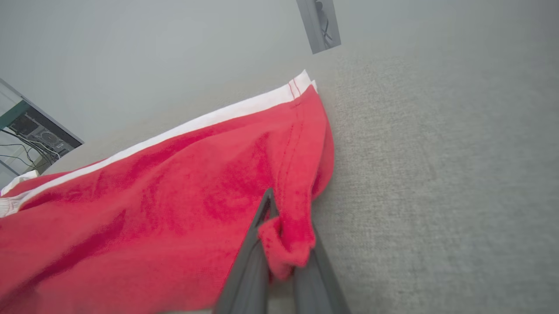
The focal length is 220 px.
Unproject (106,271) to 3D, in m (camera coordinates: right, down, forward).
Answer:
(-0.106, 0.060, 0.128)

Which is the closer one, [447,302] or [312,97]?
[447,302]

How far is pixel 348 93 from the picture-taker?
0.16m

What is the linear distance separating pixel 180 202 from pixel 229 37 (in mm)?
518

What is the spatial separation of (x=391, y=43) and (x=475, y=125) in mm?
129

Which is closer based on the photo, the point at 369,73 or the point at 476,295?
the point at 476,295

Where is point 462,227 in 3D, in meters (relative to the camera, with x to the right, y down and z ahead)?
(0.070, 0.021, 0.080)

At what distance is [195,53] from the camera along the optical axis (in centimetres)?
56.0

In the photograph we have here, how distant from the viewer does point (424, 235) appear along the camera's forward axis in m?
0.08

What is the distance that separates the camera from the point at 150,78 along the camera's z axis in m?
0.63

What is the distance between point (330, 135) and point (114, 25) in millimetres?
693

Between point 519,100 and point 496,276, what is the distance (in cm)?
9.3

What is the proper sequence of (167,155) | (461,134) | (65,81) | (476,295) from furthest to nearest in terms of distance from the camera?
(65,81)
(167,155)
(461,134)
(476,295)

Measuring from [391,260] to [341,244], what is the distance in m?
0.02

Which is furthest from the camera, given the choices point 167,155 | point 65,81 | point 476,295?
point 65,81

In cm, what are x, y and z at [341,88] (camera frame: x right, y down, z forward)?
(5.0, -6.8, 17.1)

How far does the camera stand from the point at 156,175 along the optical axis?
163mm

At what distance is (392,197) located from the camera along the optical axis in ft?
0.32

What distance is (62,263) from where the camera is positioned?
153 millimetres

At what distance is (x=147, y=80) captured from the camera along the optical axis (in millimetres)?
634

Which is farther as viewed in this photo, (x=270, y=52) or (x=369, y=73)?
(x=270, y=52)

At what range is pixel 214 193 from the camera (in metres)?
0.14

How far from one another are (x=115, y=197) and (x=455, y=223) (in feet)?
0.77
